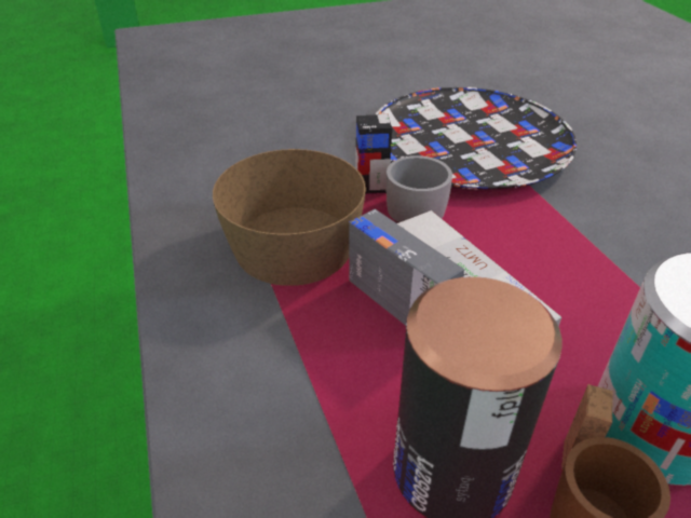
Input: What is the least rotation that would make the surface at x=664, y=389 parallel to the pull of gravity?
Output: about 0 deg
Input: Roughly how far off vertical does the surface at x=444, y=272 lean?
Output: about 89 deg
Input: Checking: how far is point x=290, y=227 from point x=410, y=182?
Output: about 12 cm
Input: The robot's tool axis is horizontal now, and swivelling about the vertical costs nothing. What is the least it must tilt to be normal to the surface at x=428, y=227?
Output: about 90 deg
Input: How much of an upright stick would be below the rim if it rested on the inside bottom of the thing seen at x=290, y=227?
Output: about 5 cm
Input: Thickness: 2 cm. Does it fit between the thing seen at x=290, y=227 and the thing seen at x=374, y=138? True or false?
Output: true
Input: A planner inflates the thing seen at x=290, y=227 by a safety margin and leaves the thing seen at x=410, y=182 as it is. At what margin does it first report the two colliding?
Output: about 3 cm
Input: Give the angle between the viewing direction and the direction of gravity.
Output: about 50 deg
